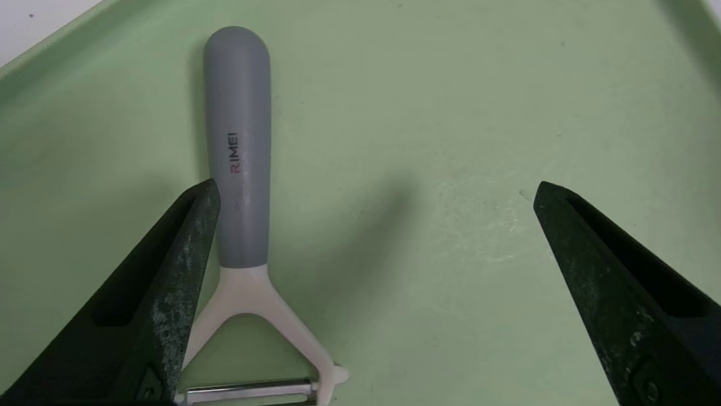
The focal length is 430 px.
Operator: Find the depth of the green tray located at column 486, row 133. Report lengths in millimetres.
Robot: 181 mm.
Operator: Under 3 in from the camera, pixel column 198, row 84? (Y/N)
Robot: N.
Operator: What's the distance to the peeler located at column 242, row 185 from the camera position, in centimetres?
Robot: 15 cm.
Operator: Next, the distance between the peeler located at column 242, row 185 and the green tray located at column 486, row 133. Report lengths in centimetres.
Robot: 10 cm.
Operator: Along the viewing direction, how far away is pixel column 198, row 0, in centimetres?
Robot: 16 cm.
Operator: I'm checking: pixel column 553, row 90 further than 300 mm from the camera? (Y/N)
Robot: N.
